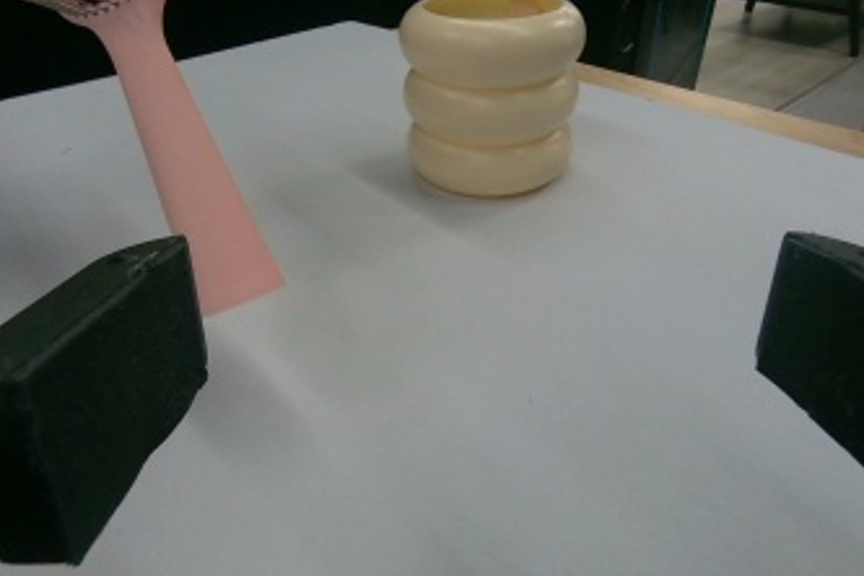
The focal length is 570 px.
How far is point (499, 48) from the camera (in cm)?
27.8
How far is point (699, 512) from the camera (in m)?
0.17
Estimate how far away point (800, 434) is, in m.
0.20
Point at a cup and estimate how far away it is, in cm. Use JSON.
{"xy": [491, 40], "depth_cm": 27.6}
